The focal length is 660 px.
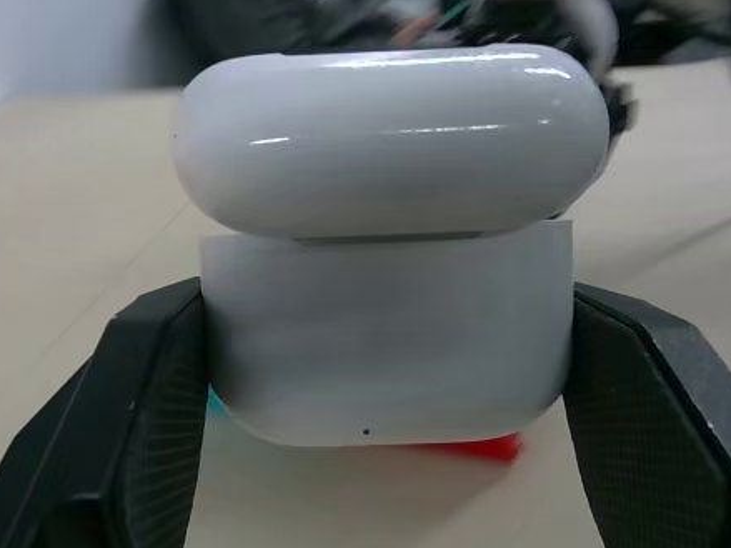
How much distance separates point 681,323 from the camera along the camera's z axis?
7.9 cm

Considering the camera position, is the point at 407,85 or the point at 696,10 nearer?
the point at 407,85

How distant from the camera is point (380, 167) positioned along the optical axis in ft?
0.250

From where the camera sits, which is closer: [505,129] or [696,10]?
[505,129]

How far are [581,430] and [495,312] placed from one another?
21 millimetres

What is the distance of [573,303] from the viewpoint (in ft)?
0.306

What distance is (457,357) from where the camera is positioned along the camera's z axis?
86 millimetres

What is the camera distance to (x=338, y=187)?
77 mm

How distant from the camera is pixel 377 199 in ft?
0.254

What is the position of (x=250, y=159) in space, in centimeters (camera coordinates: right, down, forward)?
(-1.4, -1.3, 7.6)

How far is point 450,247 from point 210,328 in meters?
0.035

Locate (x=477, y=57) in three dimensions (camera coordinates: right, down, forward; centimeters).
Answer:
(1.3, -2.6, 8.0)

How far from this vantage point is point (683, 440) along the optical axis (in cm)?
6.4

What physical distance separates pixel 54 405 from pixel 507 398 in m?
0.055

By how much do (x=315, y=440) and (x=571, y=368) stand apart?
37 millimetres

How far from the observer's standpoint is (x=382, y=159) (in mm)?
76

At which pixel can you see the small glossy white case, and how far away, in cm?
(380,277), 8.5 cm
